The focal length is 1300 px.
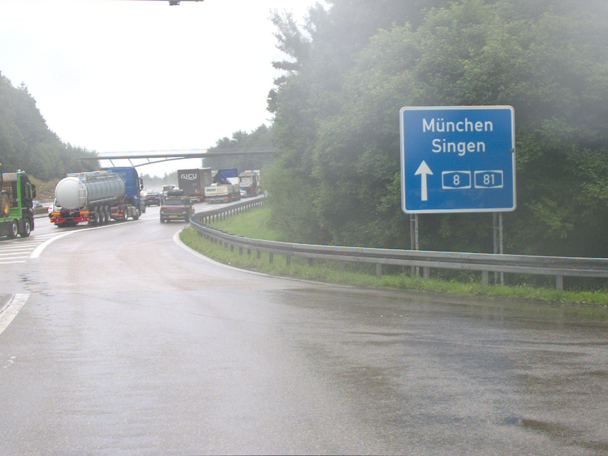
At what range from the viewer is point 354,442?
8493mm

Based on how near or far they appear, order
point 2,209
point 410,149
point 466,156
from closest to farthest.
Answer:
point 466,156
point 410,149
point 2,209

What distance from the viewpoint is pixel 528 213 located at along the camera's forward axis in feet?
107

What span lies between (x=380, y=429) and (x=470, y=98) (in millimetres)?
23939

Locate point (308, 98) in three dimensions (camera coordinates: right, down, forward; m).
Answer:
(0.18, -5.03, 51.02)

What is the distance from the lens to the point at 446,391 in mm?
10878

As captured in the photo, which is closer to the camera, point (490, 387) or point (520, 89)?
point (490, 387)

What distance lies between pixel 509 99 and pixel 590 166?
2.62 meters

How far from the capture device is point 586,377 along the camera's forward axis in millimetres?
11757

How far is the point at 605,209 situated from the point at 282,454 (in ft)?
79.3

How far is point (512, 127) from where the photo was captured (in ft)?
92.5

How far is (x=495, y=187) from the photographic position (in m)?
28.2

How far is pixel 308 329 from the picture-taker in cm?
1707

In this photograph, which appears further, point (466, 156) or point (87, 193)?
point (87, 193)

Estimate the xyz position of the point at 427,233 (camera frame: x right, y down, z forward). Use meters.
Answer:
(3.21, 0.15, 33.85)

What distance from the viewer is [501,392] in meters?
11.0

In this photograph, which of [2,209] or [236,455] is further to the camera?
[2,209]

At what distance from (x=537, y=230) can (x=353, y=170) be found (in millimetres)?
5347

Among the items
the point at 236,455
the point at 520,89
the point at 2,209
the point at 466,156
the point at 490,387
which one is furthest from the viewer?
the point at 2,209

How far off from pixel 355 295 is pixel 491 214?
22.4 feet

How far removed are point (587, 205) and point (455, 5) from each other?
35.1 ft

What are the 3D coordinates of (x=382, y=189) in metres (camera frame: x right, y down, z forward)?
(2.05, -1.02, 34.20)

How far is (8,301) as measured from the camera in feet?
70.0
